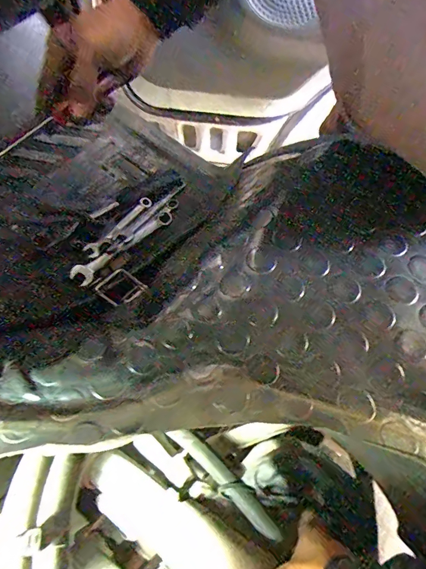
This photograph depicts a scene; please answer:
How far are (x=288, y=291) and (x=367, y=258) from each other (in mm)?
63

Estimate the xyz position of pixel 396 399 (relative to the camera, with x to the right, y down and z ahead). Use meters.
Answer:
(0.114, 0.071, 0.236)

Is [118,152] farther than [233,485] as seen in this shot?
Yes

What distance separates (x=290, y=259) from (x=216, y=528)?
254 mm

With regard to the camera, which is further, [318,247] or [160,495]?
[160,495]

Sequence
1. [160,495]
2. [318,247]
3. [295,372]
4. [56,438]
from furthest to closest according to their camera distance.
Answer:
[160,495] → [318,247] → [295,372] → [56,438]

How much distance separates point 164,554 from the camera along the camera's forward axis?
339mm

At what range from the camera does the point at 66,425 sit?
8.62 inches

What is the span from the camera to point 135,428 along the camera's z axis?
0.221 m

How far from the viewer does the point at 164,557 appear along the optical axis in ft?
1.107

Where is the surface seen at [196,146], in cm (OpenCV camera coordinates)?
(-4.2, -33.7, 90.2)

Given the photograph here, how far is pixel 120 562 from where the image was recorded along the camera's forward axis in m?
0.332

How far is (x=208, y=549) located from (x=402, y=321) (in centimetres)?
25.9

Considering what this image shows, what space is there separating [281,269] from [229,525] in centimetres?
24.2

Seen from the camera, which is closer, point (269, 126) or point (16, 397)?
point (16, 397)

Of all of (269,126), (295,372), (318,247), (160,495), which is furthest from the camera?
(269,126)

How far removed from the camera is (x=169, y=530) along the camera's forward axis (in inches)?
13.73

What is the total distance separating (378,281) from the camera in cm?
26.5

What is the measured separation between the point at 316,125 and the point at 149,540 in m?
0.825

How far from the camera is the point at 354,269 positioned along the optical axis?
0.270 m

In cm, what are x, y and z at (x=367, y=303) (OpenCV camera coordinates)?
(10.6, 1.3, 25.8)

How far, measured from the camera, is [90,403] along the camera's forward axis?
230 mm

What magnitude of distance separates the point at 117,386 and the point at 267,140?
76.1cm
